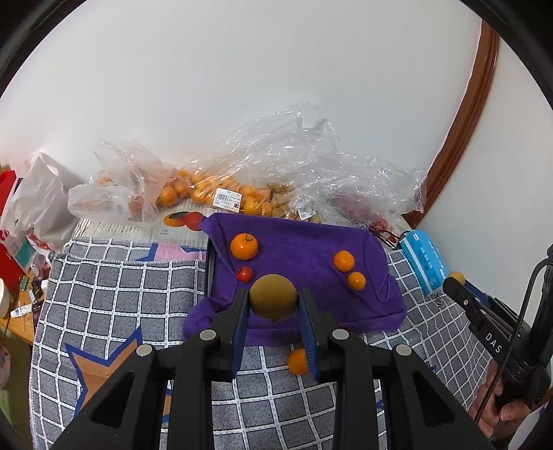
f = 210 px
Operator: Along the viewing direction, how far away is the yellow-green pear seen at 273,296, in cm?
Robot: About 11.1 centimetres
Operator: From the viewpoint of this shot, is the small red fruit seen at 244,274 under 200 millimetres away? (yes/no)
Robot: No
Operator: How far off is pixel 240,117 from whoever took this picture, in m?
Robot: About 0.381 metres
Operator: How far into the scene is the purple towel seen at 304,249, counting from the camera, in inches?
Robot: About 15.4 inches
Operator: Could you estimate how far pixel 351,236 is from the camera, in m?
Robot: About 0.421 metres
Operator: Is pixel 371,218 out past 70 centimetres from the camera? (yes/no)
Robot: No
